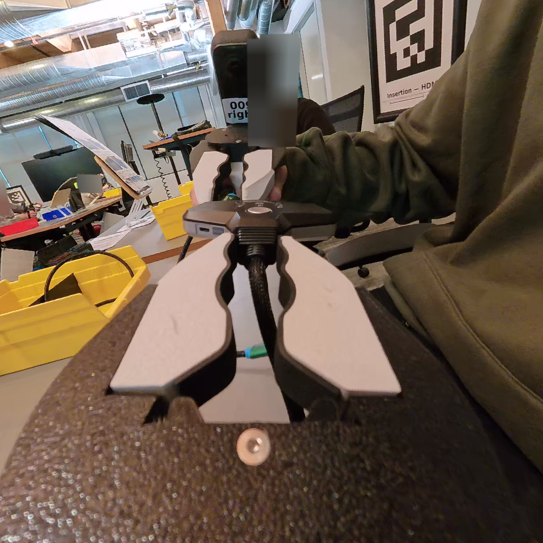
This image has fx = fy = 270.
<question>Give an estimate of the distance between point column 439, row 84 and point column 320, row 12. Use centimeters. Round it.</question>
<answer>418 centimetres</answer>
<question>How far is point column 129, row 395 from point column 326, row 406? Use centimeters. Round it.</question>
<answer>4 centimetres</answer>
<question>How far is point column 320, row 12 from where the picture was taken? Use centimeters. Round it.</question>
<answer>326 centimetres</answer>
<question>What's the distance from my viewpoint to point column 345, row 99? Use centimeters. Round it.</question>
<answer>128 centimetres</answer>
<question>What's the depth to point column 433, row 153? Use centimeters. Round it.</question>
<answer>36 centimetres</answer>
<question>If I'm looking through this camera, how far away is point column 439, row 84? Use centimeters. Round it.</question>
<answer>34 centimetres</answer>
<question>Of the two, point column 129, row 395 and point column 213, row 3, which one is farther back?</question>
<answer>point column 213, row 3</answer>
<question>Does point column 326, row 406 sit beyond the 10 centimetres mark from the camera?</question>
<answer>no</answer>
